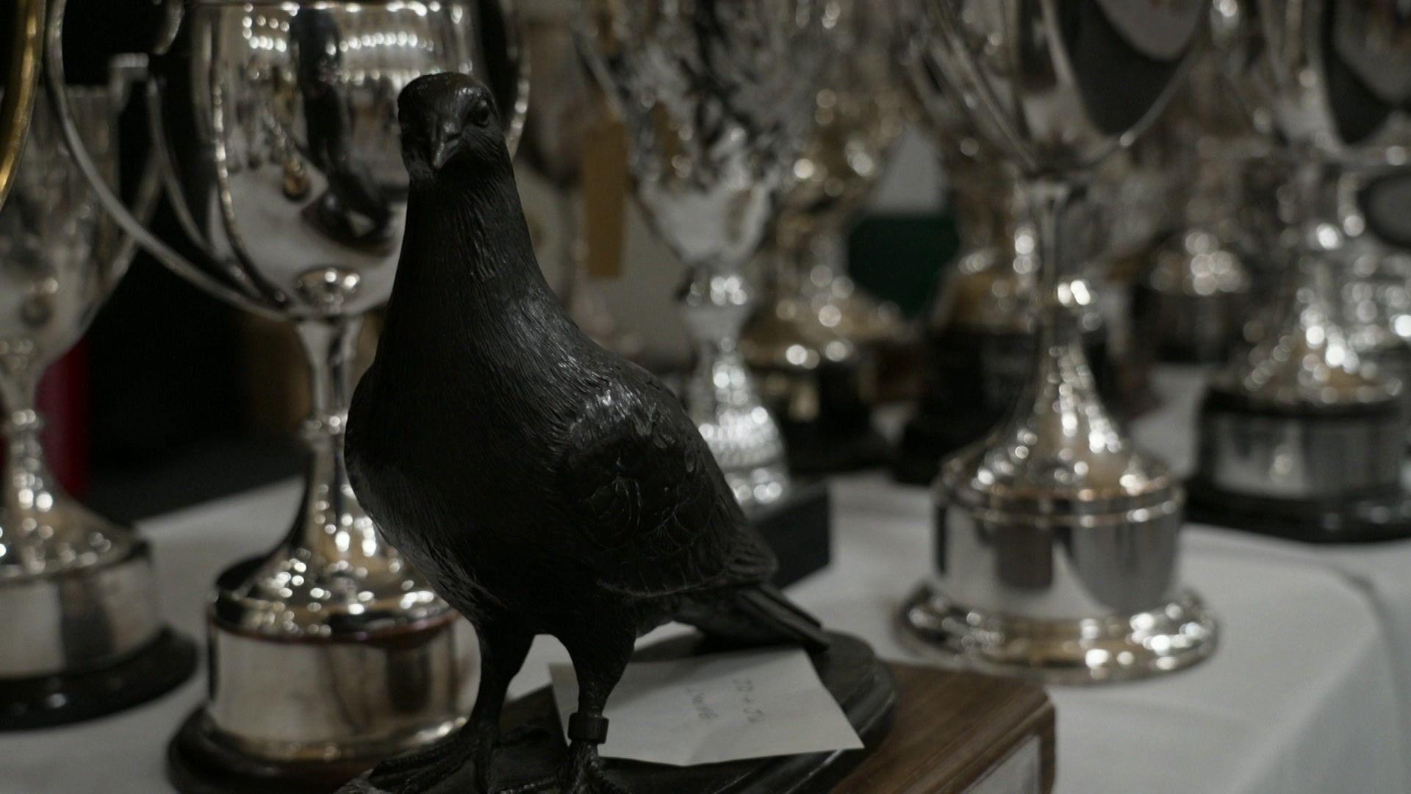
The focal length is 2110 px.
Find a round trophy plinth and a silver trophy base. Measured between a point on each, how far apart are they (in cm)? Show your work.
Round trophy plinth: pixel (1058, 588), depth ≈ 104.0 cm
Silver trophy base: pixel (1058, 639), depth ≈ 103.9 cm
Difference across the image ≈ 2.5 cm
Depth difference = 104.0 - 103.9 = 0.1 cm
Total distance = √(difference across the image² + depth difference²) = √(2.5² + 0.1²) = 2.5 cm
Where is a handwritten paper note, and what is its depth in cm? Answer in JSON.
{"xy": [716, 708], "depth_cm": 85.7}
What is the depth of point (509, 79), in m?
0.968
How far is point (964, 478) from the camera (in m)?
1.071
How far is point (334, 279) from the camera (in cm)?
90.8
